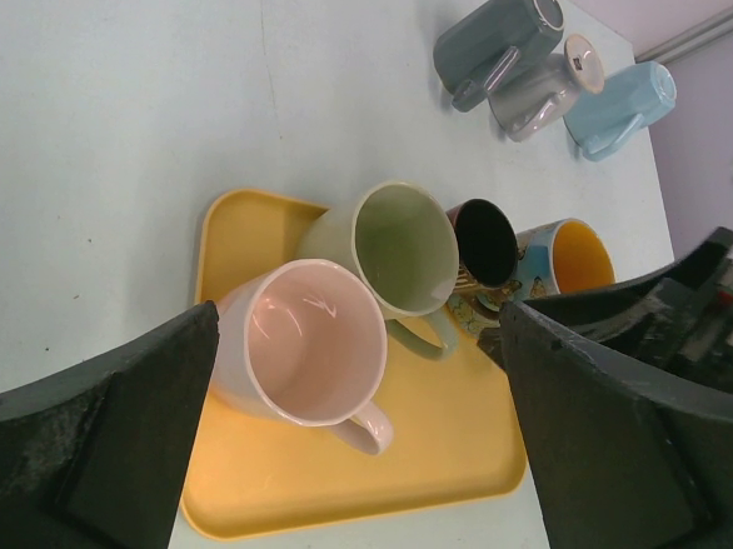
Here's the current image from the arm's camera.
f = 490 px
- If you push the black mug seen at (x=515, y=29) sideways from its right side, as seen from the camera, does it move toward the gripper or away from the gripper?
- toward the gripper
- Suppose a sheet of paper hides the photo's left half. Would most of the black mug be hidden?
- no
